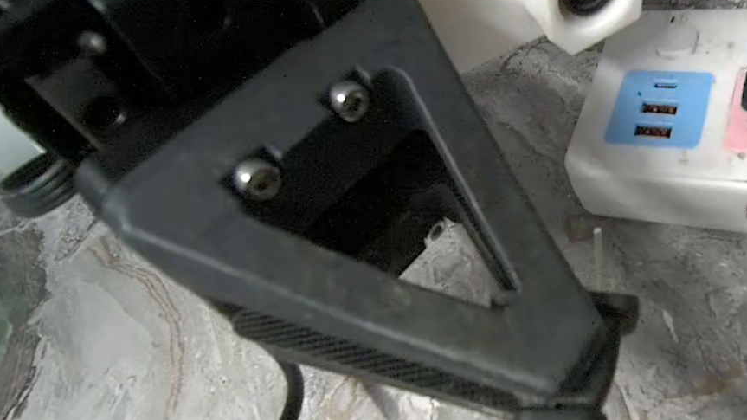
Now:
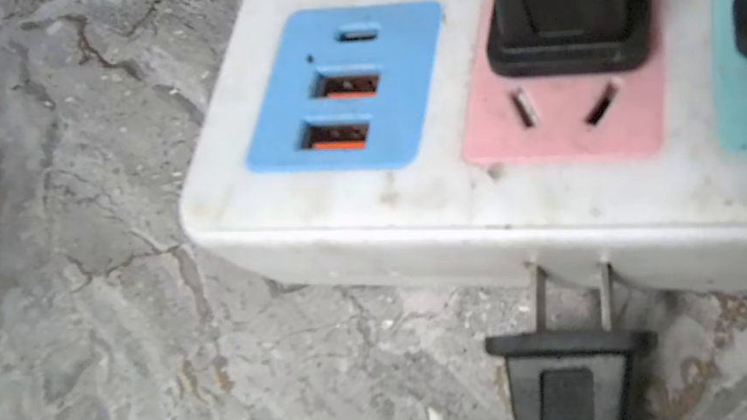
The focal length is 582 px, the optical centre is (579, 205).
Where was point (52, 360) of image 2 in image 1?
[438, 262]
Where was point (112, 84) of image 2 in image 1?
hidden
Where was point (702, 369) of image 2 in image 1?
out of view
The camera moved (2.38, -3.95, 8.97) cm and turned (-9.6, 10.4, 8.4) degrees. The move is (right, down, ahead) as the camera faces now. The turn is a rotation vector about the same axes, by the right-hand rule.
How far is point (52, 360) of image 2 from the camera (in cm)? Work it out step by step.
Same point in image 1: (438, 262)
Lens distortion: small, but non-square pixels can throw off triangulation
Depth by eye ~ 13.5 cm
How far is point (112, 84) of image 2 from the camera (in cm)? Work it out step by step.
Same point in image 1: hidden, so can't triangulate
Depth by eye ~ 16.4 cm
